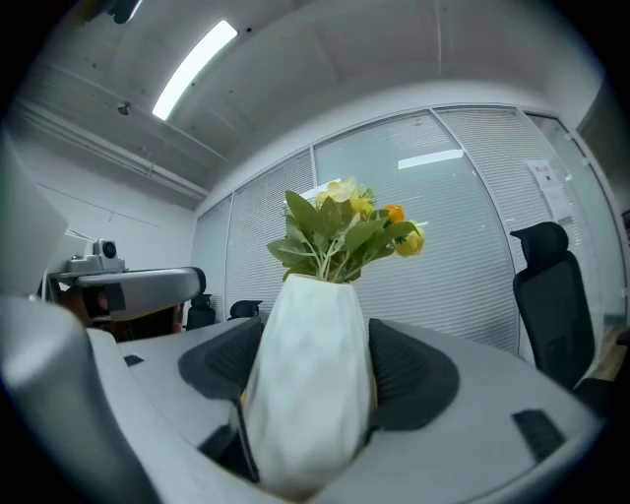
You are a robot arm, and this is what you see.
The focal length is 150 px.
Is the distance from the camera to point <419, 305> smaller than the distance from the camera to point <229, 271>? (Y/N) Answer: Y
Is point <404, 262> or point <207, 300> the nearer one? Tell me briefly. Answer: Point <404, 262>, it seems.
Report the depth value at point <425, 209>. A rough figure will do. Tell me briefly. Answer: About 685 mm from the camera.
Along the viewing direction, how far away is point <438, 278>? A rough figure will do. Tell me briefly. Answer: Depth: 596 mm.
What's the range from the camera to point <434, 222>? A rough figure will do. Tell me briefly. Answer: 652 mm or so.
